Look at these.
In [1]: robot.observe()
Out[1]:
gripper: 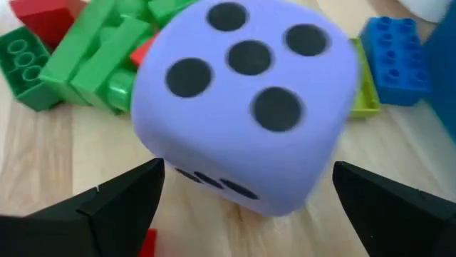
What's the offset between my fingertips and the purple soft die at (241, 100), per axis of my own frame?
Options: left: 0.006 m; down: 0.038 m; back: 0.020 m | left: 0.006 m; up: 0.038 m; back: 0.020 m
left: 0.006 m; up: 0.038 m; back: 0.020 m
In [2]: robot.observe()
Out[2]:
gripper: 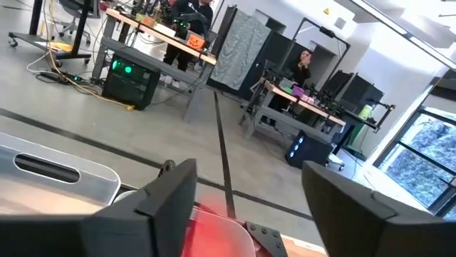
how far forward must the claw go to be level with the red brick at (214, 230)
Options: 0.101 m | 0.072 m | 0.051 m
0.101 m
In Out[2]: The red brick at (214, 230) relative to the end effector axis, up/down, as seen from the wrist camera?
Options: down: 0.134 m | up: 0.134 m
down: 0.134 m
